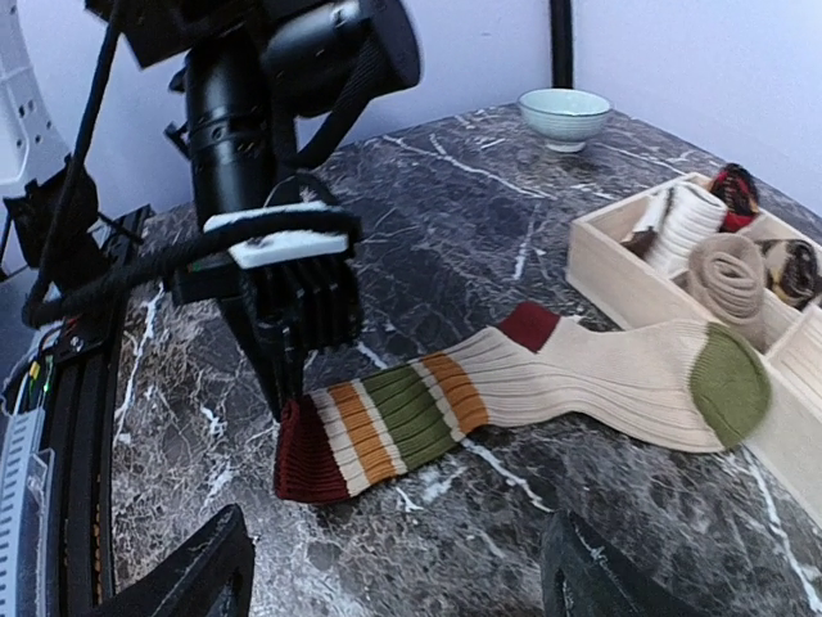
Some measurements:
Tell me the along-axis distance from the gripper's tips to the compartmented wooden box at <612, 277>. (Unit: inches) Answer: 7.2in
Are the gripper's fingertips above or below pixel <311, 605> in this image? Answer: above
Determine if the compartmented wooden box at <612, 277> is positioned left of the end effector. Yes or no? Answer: no
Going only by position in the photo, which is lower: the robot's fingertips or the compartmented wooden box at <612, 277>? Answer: the robot's fingertips
